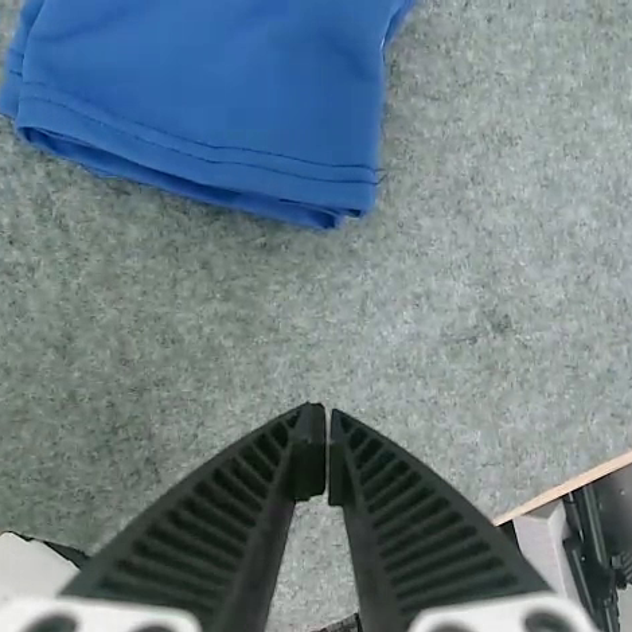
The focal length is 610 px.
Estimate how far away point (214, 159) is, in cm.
24.2
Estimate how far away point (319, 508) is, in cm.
28.0
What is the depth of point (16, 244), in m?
0.242
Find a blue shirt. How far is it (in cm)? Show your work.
Pixel: (206, 96)
Edges: (11, 45), (380, 117)
Size in the image = sqrt((380 - 11)^2 + (117 - 45)^2) = 376 px
True size ≈ 14.2 cm
Distance = focal length * true size / size in the image = 610 * 14.2 / 376 = 23.0 cm
